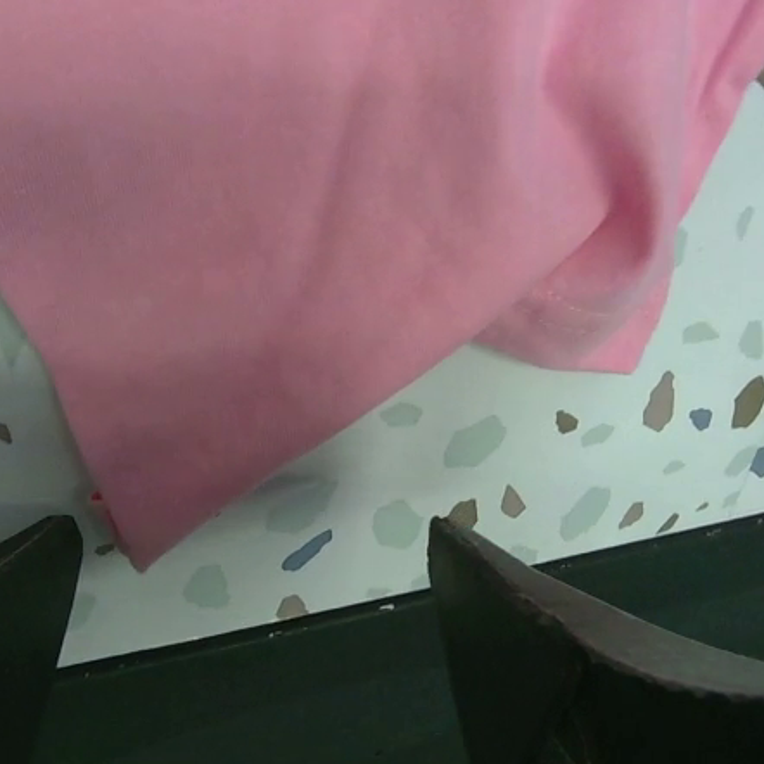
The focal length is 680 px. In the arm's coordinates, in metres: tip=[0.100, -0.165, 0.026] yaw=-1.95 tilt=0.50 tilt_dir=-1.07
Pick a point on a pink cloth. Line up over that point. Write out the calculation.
Pink cloth: pixel (244, 211)
Where the gripper would land: (233, 498)
Error right in the picture ≈ 0.004 m
Error up in the picture ≈ 0.065 m
Picture right, in the arm's axes = (cos(yaw), sin(yaw)) = (cos(-1.95), sin(-1.95)) = (-0.370, -0.929)
Picture up, in the arm's axes = (-sin(yaw), cos(yaw)) = (0.929, -0.370)
Move = error right × picture right + error up × picture up = 0.004 × (-0.370, -0.929) + 0.065 × (0.929, -0.370) = (0.059, -0.028) m
Target = tip + move = (0.100, -0.165) + (0.059, -0.028) = (0.159, -0.193) m
Length of the move = √(0.059² + (-0.028)²) = 0.065 m
Lined up before the move (within 0.02 m)? 0.065 ≥ 0.02, so no
